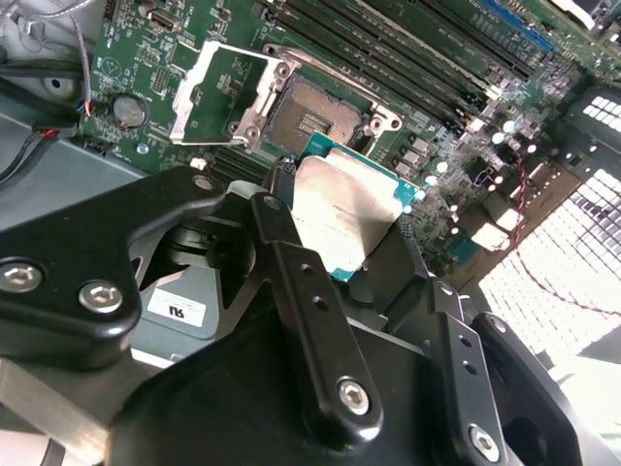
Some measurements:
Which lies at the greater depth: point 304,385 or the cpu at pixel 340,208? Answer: That's the cpu at pixel 340,208.
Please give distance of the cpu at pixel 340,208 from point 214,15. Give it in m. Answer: Roughly 0.156 meters in a straight line.
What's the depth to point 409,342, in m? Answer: That's 0.112 meters.
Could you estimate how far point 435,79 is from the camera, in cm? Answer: Roughly 24.2 centimeters.
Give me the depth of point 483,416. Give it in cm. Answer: That's 7.5 centimeters.
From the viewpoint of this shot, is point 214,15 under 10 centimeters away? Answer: nope
